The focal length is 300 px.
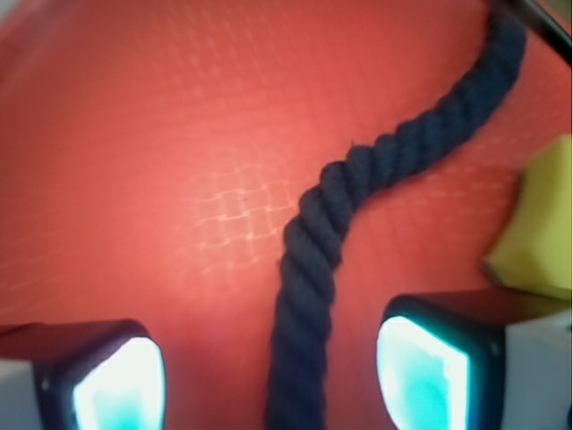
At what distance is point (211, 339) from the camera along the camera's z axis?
107 millimetres

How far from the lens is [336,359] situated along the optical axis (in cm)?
10.4
